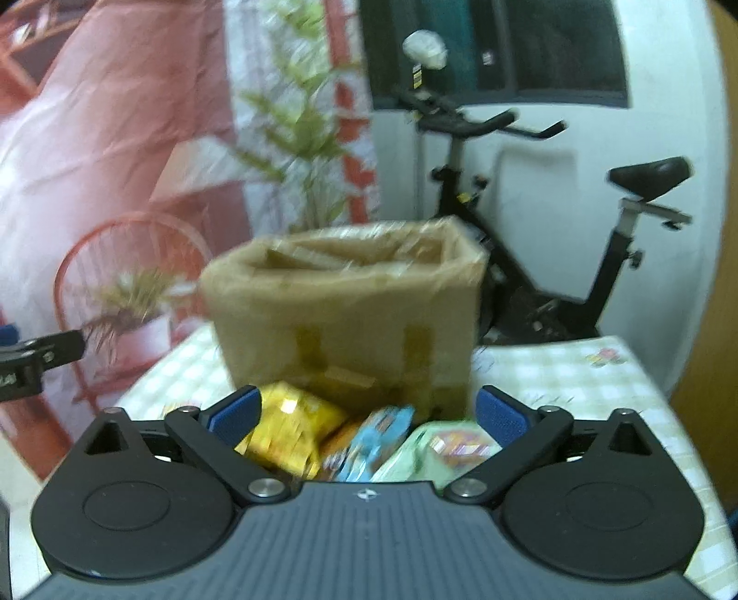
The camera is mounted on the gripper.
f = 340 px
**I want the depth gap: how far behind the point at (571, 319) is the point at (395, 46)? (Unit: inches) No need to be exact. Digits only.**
17

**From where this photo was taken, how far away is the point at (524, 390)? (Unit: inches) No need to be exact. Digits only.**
18

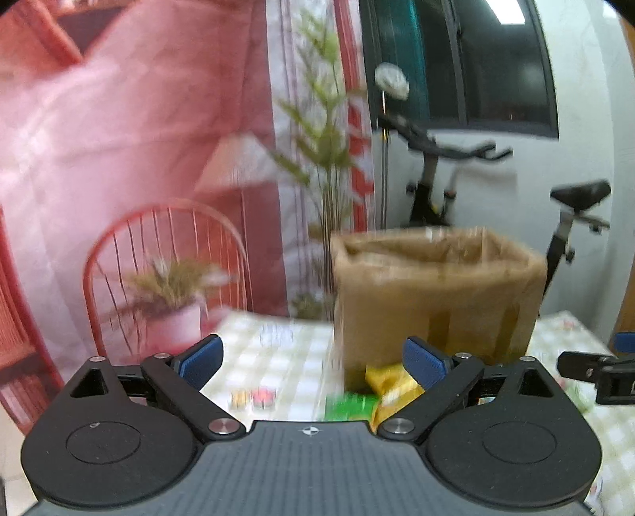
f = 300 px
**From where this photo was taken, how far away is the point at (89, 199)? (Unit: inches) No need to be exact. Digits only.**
17

